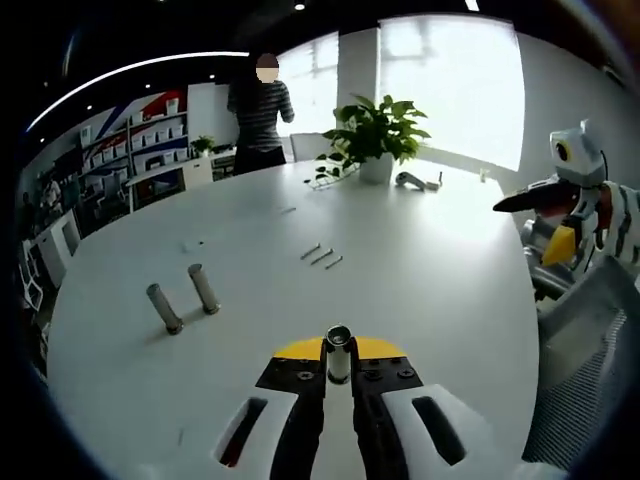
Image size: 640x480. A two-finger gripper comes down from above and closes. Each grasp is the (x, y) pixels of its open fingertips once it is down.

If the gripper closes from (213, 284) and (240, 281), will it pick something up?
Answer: No

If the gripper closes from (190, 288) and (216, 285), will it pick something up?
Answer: Yes

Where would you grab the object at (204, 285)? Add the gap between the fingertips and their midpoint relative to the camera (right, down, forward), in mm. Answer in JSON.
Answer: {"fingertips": [[188, 295], [217, 282]], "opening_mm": 42, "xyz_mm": [-158, 54, 214]}

